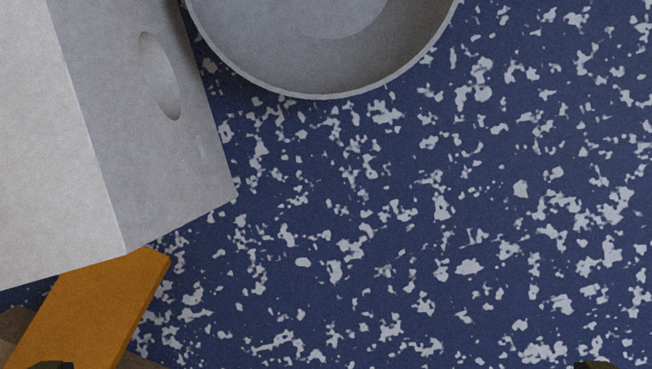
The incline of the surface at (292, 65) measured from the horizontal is 50 degrees.
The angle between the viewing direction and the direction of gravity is 8 degrees.
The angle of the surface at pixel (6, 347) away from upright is 90 degrees.
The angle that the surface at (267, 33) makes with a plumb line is 46 degrees.
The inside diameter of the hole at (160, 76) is 36 millimeters.
